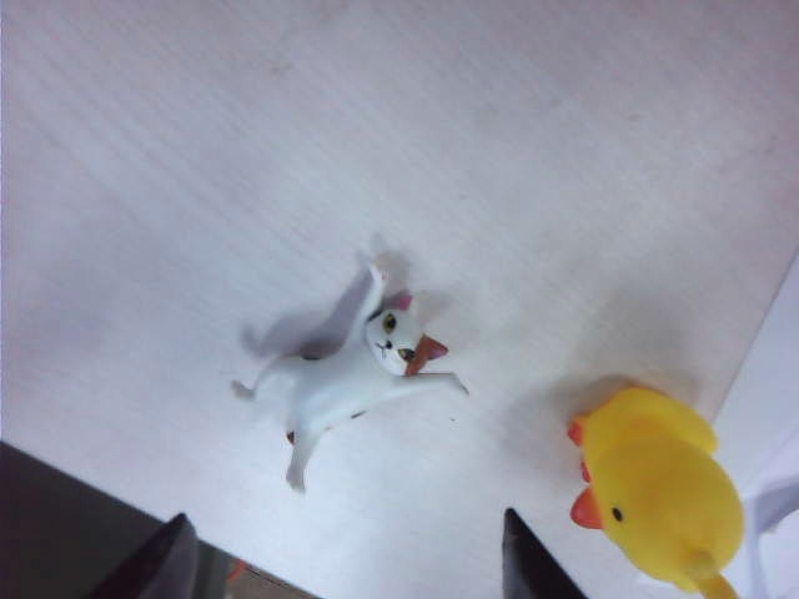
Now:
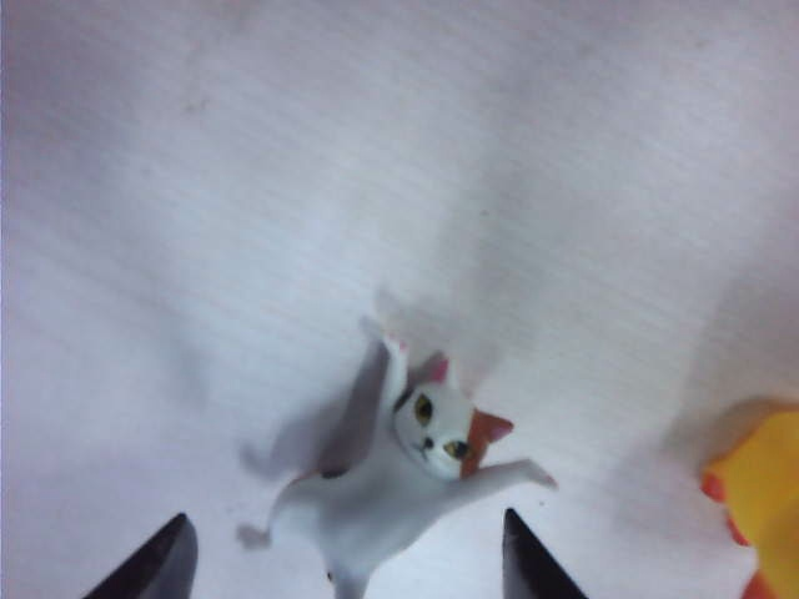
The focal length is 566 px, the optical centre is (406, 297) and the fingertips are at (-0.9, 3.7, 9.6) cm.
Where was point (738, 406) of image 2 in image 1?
[606, 378]
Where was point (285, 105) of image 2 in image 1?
[343, 85]
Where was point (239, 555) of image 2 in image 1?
[230, 400]
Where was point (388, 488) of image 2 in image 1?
[352, 372]
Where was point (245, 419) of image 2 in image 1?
[253, 306]
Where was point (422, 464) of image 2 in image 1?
[380, 360]
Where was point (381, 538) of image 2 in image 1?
[337, 408]
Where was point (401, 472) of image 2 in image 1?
[363, 362]
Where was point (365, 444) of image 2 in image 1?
[340, 341]
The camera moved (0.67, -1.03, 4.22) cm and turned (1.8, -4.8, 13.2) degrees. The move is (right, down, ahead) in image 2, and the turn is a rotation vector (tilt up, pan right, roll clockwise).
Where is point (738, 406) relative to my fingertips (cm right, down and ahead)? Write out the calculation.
Match in image 1: (606, 378)
Lens distortion: small
Corrected for the turn = (606, 378) rotated by (-1.8, 4.8, -13.2) degrees = (678, 344)
Parallax in y = 344 - 406 = -62 px
Pixels from centre = 344 - 297 = 47 px
Depth = (focal length * move down - pixels from centre * move ahead) / parallax = (566 * (-1.03) - 47 * 4.22) / (-62) = (-582.98 - 198.34) / (-62) = -781.32 / (-62) = 12.6 cm
Right of the camera = (x - centre x) * depth / focal length = (738 - 406) * 12.6 / 566 = 7.4 cm
Down from the camera = (y - centre y) * depth / focal length = (406 - 297) * 12.6 / 566 = 2.4 cm
Offset = (right, down, depth) - fingertips = (7.4, 2.4, 12.6) - (-0.9, 3.7, 9.6) = (8.3, -1.3, 3.0) cm
Between the fingers? no
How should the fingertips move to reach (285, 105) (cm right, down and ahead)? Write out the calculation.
Match in image 1: (343, 85)
Lens distortion: small
Corrected for the turn = (343, 85) rotated by (-1.8, 4.8, -13.2) degrees = (347, 121)
Parallax in x = 347 - 285 = 62 px
Pixels from centre = 347 - 406 = -59 px
Depth = (focal length * move right - pixels from centre * move ahead) / parallax = (566 * 0.67 - (-59) * 4.22) / 62 = (379.22 - (-248.98)) / 62 = 628.2 / 62 = 10.1 cm
Right of the camera = (x - centre x) * depth / focal length = (285 - 406) * 10.1 / 566 = -2.2 cm
Down from the camera = (y - centre y) * depth / focal length = (105 - 297) * 10.1 / 566 = -3.4 cm
Offset = (right, down, depth) - fingertips = (-2.2, -3.4, 10.1) - (-0.9, 3.7, 9.6) = (-1.3, -7.1, 0.5) cm
Between the fingers? no
